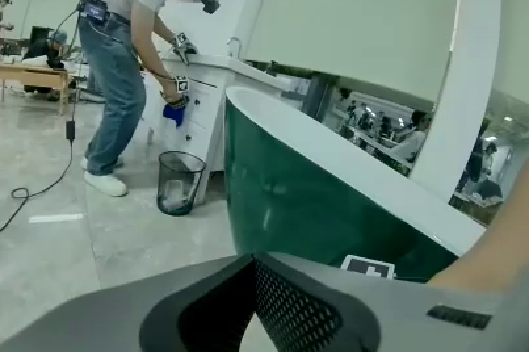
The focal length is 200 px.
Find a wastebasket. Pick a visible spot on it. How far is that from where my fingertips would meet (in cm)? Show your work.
Where the fingertips would meet: pixel (270, 243), depth: about 11.0 cm
Wastebasket: pixel (179, 181), depth: about 92.7 cm
Ahead = object depth - fingertip depth = 92.7 - 11.0 = 81.7 cm
Right of the fingertips: about -38.8 cm
Down from the fingertips: about 9.1 cm
Straight-line distance = sqrt(ahead^2 + right^2 + down^2) = sqrt(81.7^2 + (-38.8)^2 + 9.1^2) = 90.9 cm
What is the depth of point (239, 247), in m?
0.551
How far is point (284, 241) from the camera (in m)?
0.429
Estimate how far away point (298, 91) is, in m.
1.605
